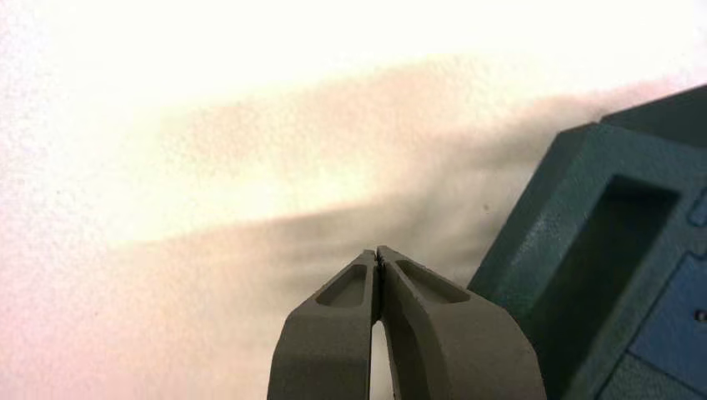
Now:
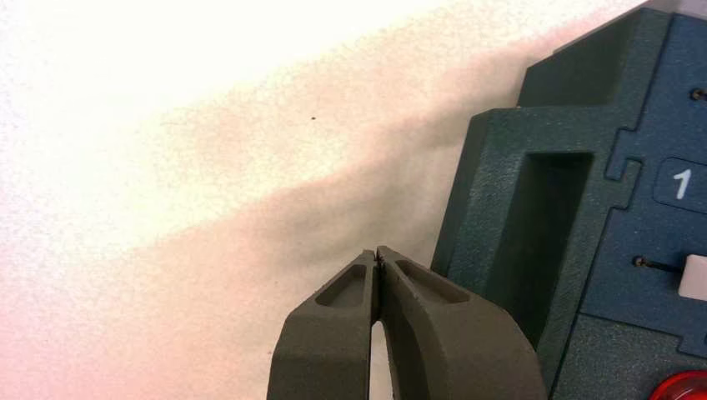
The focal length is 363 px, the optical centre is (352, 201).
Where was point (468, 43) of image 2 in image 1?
hidden
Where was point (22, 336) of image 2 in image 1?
[143, 366]
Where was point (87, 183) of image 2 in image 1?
[253, 229]
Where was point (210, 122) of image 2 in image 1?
[391, 196]
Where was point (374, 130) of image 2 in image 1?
hidden
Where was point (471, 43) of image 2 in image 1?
hidden
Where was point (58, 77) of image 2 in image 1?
[254, 124]
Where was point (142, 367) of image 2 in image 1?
out of view
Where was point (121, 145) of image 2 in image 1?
[297, 199]
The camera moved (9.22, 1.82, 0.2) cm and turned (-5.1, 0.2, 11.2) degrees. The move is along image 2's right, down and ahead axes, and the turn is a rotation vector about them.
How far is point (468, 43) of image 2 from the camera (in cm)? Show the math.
Same point in image 1: hidden, so can't triangulate
Depth by eye ≈ 18.5 cm
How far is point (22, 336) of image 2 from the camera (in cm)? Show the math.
Same point in image 1: (143, 366)
Lens distortion: small
Without the rotation = (143, 366) rotated by (5.1, -0.2, -11.2) degrees = (181, 364)
Parallax in x = 181 - 22 = 159 px
Pixels from centre = 181 - 352 = -171 px
Depth = (focal length · move right - pixels from centre · move ahead) / parallax = (363 · 9.22 - (-171) · 0.2) / 159 = (3346.86 - (-34.2)) / 159 = 3381.06 / 159 = 21.3 cm
